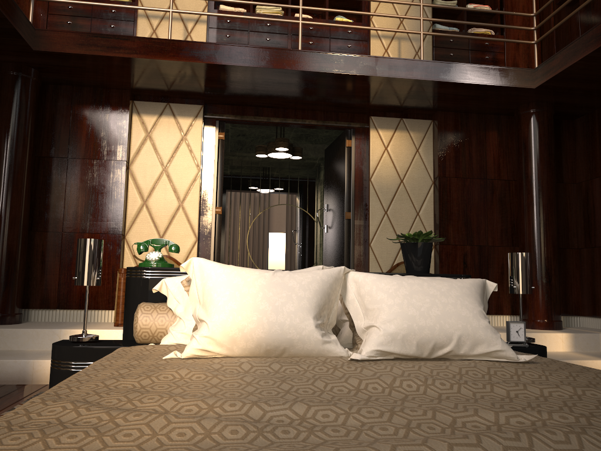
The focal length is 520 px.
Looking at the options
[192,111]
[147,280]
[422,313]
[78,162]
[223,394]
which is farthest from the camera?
[192,111]

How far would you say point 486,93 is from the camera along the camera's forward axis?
4.29 meters

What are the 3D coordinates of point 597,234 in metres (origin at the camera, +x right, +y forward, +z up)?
(2.59, 4.53, -0.08)

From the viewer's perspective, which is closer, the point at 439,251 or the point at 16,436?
the point at 16,436

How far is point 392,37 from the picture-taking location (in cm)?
486

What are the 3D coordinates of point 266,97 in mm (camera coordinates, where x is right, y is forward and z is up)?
(-291, 4495, 1102)

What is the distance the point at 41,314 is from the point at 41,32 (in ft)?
6.95

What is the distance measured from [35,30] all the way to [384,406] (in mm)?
3800

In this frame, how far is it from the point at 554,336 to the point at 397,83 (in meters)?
2.30

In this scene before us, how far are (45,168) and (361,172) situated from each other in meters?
2.69

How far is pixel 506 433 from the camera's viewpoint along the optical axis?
71 cm

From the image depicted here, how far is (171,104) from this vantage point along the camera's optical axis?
14.8 feet

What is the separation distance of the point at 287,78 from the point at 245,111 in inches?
30.4

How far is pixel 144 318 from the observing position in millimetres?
1939

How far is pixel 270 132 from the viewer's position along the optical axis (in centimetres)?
584

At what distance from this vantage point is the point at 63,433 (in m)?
0.73

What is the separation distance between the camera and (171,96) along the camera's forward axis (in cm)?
451

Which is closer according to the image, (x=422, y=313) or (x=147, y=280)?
(x=422, y=313)

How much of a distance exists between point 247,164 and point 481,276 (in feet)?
10.4

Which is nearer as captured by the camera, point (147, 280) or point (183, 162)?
point (147, 280)

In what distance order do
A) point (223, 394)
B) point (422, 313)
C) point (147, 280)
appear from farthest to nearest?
1. point (147, 280)
2. point (422, 313)
3. point (223, 394)

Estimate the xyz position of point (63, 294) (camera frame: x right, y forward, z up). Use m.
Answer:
(-1.87, 4.12, -0.55)

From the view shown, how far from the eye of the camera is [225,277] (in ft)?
5.10
